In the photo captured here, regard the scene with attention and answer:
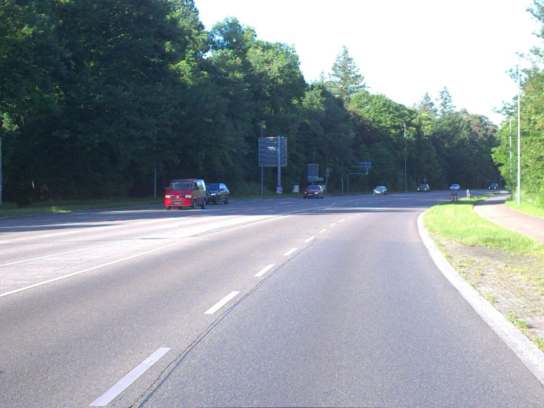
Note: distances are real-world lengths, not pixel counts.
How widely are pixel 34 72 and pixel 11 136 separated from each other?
8.34 meters

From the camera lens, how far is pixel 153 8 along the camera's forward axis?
3105 inches

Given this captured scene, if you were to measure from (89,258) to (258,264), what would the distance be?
12.9ft

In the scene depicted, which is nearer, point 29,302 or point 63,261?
point 29,302

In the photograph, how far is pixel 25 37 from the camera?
205ft

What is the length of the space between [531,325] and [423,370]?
12.2ft

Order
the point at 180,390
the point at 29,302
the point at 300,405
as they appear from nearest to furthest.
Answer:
the point at 300,405
the point at 180,390
the point at 29,302

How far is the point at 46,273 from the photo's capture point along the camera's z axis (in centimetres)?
2035

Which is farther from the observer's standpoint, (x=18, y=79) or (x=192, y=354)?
(x=18, y=79)

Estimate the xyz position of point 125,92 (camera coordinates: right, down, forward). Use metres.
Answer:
(-9.46, -7.12, 75.34)

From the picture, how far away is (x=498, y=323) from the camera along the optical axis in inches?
547

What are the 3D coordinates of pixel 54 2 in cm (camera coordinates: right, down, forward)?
(-1356, -1248, 7285)

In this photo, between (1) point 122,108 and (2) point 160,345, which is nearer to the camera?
(2) point 160,345

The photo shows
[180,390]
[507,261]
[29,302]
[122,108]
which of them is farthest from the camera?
[122,108]

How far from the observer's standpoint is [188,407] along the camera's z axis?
8.35 metres

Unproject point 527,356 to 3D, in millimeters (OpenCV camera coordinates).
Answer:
(2459, 1456, 11205)

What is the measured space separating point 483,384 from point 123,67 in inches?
2799

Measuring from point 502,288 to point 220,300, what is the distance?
17.7 ft

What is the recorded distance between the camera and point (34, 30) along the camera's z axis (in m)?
61.8

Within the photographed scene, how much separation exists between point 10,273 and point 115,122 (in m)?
56.1

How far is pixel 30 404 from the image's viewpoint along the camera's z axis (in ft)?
27.4

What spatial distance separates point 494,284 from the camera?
1990 cm

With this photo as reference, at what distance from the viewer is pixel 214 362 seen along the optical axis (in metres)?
10.5
